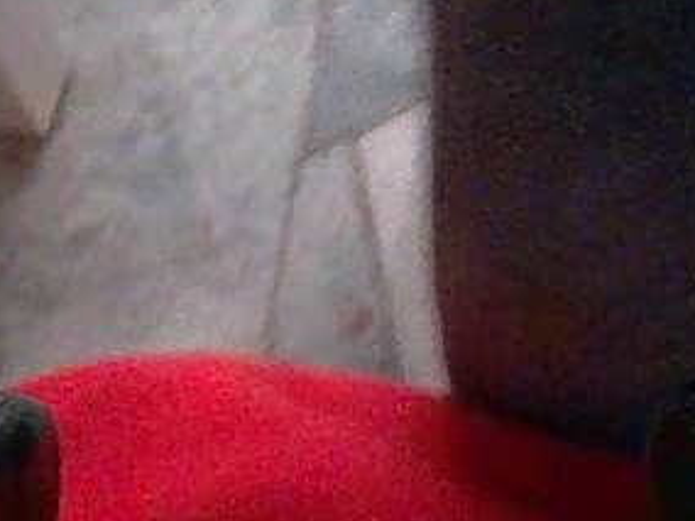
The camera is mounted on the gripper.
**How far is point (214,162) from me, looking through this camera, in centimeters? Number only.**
58.5

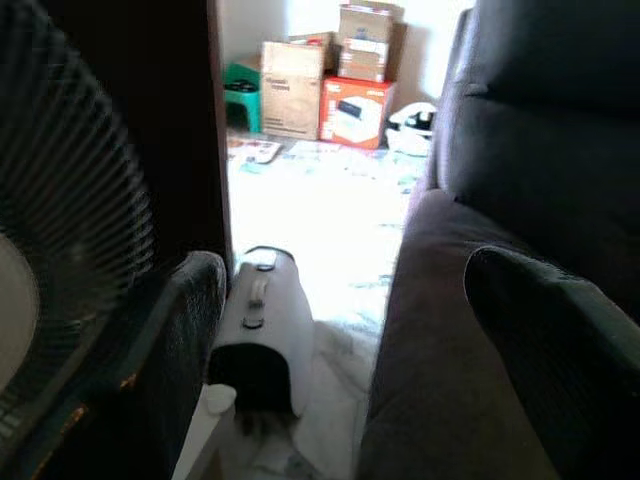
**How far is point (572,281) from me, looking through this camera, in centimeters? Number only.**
7.5

